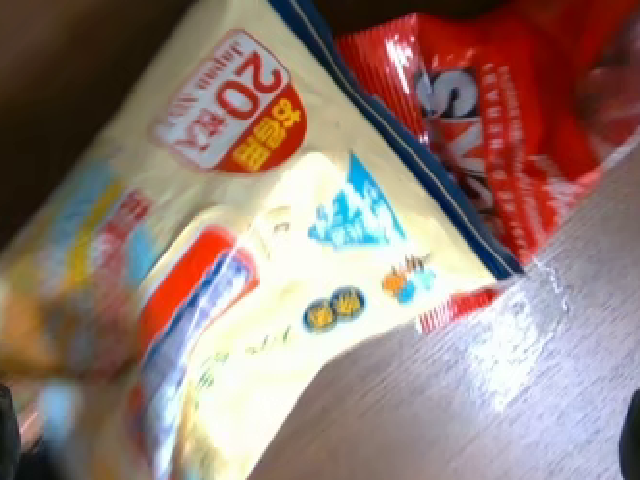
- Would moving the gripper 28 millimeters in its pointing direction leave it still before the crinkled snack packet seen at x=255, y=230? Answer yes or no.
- yes
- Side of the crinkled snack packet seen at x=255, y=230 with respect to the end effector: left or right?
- I'd say left.
